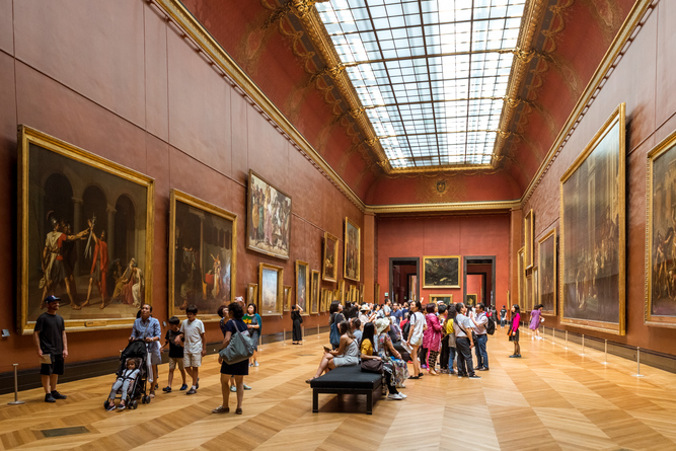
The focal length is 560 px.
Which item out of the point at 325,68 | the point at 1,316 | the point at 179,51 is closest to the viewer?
the point at 1,316

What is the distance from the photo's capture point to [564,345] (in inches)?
825

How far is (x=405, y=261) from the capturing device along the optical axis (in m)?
43.0

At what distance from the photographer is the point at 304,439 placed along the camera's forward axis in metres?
6.58

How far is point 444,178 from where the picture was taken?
134 feet

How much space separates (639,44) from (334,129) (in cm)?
1754

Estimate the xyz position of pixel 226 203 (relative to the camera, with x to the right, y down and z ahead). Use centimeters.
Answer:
(-343, -69, 1733)

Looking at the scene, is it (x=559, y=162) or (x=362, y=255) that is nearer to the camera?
(x=559, y=162)

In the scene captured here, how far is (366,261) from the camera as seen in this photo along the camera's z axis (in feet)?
133

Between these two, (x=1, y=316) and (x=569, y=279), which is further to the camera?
(x=569, y=279)

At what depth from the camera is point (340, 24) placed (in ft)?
65.9

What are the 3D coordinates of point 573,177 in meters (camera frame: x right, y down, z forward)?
(8.32, -1.69, 20.06)

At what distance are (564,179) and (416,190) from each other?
64.9 ft

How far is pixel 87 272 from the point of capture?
35.1 feet

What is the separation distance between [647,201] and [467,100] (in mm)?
16414

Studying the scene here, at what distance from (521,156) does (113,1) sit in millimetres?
27340

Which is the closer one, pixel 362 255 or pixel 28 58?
pixel 28 58

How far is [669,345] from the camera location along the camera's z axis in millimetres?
11535

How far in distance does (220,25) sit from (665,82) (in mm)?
11617

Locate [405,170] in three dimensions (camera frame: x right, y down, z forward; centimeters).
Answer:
(481, -388, 4002)

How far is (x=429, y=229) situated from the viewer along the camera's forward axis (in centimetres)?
4237

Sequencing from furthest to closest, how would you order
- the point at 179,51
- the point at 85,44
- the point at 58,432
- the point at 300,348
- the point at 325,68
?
the point at 325,68 → the point at 300,348 → the point at 179,51 → the point at 85,44 → the point at 58,432

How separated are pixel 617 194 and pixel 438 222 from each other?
2799cm
